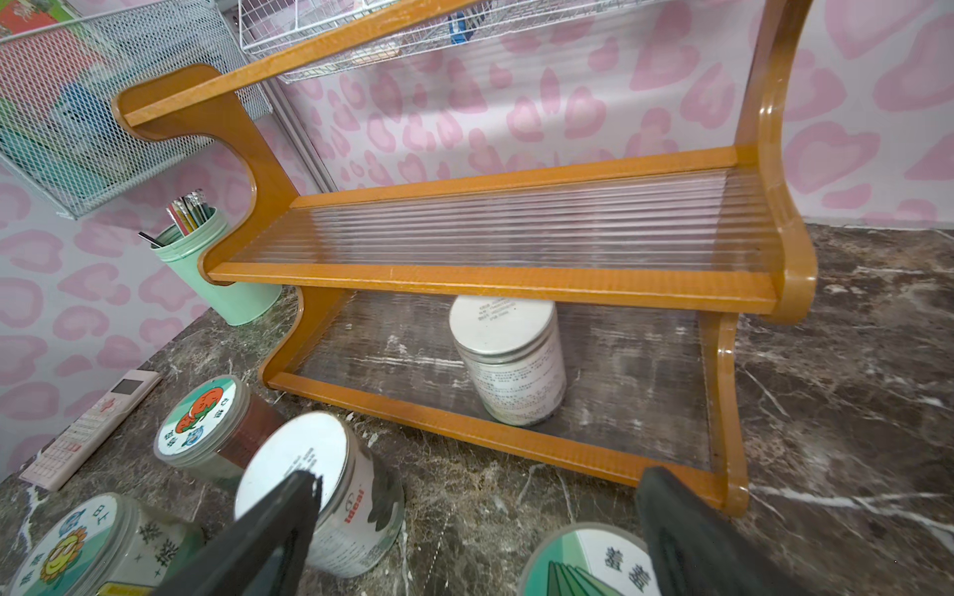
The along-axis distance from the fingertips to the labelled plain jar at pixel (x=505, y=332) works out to 14.9 cm.
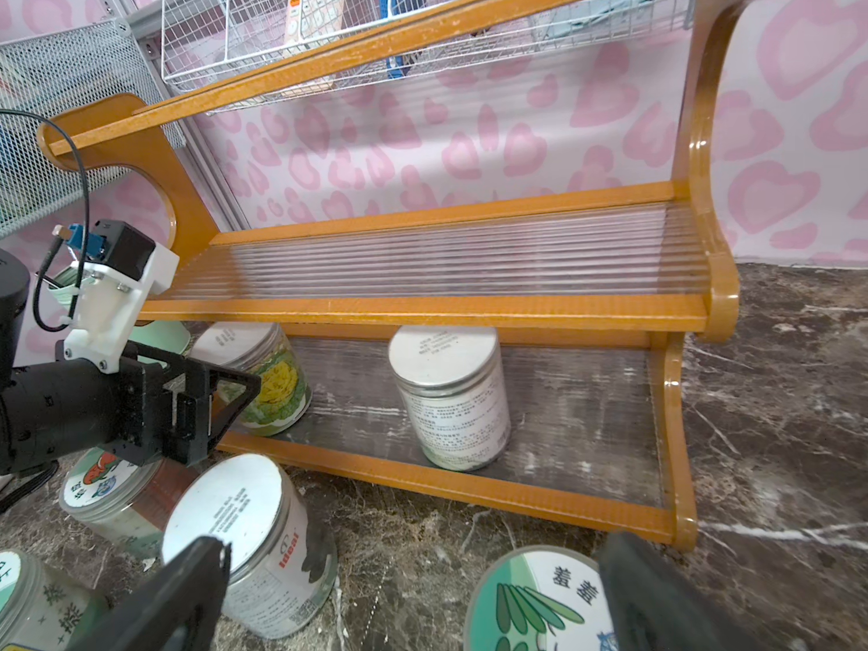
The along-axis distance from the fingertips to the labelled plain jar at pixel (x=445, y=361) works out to 18.4 cm.
